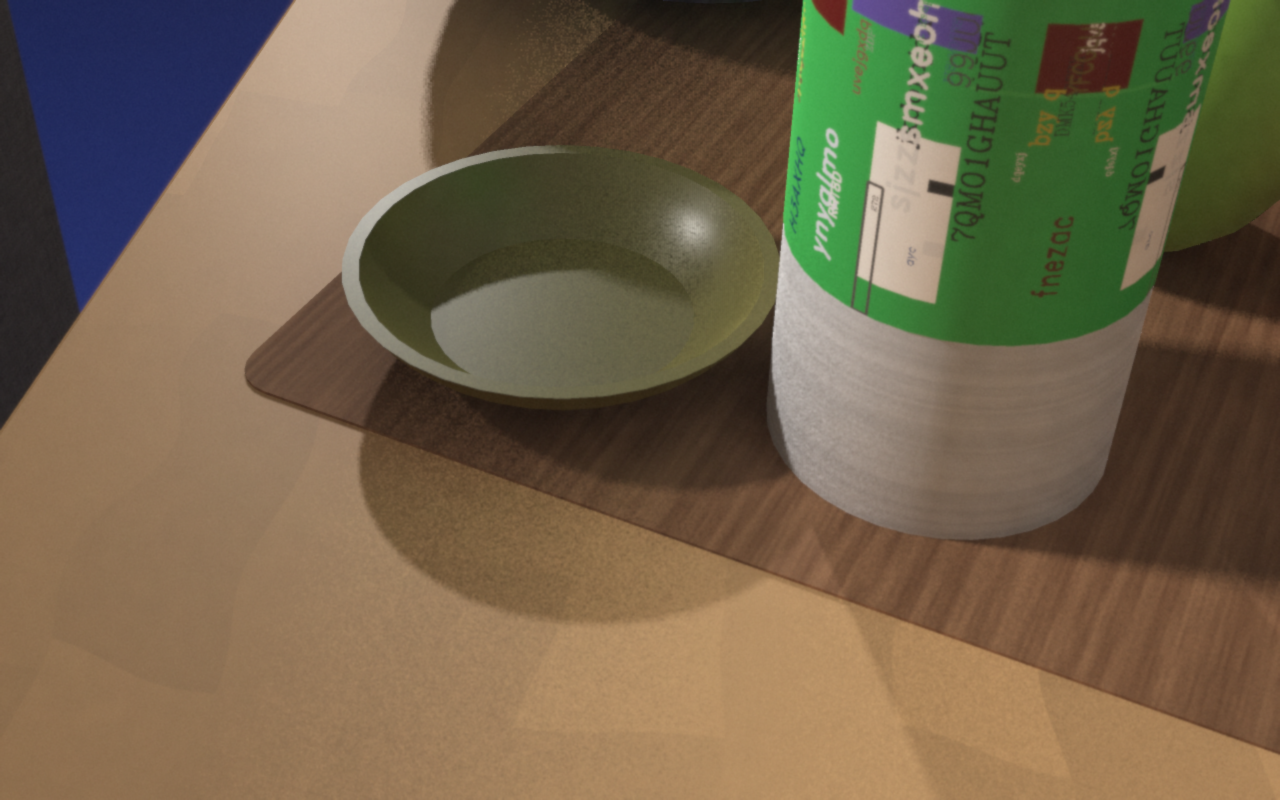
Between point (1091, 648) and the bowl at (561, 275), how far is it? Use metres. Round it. 0.12
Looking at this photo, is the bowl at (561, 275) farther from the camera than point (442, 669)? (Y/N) Y
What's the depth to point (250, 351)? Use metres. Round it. 0.31
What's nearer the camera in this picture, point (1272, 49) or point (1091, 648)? point (1091, 648)
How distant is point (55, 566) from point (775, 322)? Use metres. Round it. 0.12
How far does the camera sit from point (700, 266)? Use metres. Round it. 0.32
